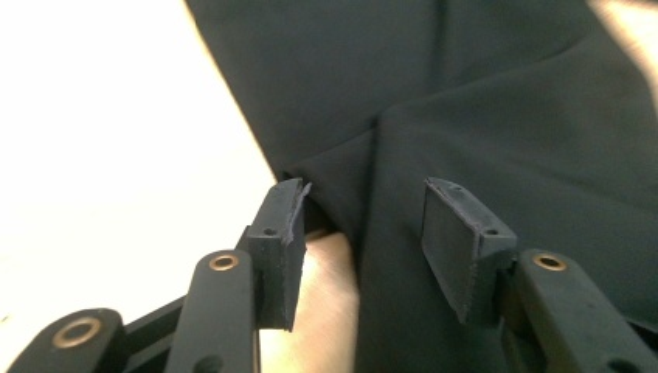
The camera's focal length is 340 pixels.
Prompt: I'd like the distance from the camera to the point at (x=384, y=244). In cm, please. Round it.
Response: 14

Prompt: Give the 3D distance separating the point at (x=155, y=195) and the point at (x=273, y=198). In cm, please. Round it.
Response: 10

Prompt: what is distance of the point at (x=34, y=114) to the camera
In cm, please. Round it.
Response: 18

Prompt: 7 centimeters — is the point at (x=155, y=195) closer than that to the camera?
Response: No

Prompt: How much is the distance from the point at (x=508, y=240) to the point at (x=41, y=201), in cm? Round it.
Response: 19

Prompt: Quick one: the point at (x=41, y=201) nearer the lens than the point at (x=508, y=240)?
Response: No

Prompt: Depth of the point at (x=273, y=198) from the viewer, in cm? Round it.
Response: 9

